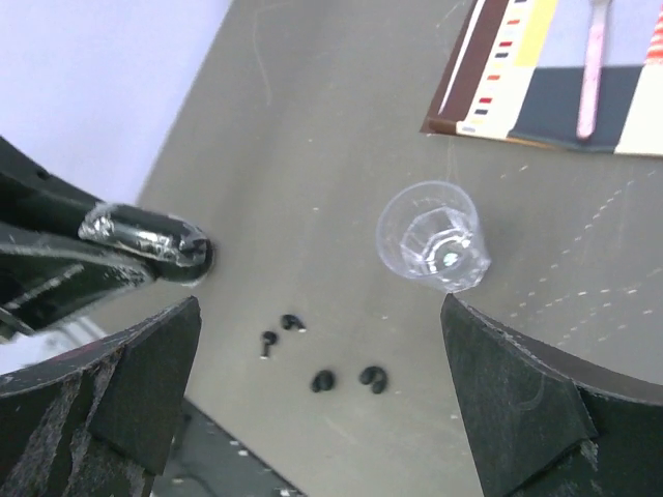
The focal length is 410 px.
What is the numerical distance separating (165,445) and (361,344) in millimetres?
314

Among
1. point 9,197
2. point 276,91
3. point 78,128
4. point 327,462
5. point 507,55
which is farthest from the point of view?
point 78,128

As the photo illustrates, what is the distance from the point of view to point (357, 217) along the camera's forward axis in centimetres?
47.0

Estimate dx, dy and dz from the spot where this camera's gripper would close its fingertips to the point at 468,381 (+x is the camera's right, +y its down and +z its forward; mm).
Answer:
(45, 19, -28)

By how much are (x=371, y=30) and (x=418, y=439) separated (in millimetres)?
514

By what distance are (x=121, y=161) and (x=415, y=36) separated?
561 mm

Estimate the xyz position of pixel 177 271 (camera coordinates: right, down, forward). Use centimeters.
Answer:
(-8.0, 1.0, 21.0)

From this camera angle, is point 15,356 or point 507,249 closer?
point 507,249

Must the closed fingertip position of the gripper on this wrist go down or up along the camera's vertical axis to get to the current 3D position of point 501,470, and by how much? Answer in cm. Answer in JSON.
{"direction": "down", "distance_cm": 3.4}

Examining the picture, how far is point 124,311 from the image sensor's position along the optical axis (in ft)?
2.13

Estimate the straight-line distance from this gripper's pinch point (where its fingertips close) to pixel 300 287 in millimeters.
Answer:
334

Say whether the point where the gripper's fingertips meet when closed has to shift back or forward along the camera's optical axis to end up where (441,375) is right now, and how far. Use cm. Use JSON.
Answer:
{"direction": "forward", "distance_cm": 21.8}

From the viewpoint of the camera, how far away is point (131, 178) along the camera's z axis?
771 mm

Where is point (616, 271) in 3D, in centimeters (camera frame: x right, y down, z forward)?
(22.9, 1.6, 32.2)

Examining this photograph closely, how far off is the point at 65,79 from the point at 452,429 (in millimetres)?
754

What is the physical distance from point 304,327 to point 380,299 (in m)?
0.10

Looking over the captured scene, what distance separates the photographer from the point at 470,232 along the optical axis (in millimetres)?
380

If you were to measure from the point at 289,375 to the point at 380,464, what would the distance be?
0.14 m

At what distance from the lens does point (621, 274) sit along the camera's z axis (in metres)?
0.32

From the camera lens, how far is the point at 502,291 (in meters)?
0.36

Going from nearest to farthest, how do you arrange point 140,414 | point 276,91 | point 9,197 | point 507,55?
point 140,414 → point 9,197 → point 507,55 → point 276,91

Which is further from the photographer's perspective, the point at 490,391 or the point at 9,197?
the point at 9,197

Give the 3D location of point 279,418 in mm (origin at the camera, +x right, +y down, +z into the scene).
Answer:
(-57, 182, 440)

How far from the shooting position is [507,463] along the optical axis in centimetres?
9.7

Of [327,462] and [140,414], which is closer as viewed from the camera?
[140,414]

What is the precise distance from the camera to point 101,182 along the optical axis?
731mm

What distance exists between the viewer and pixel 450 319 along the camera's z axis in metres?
0.14
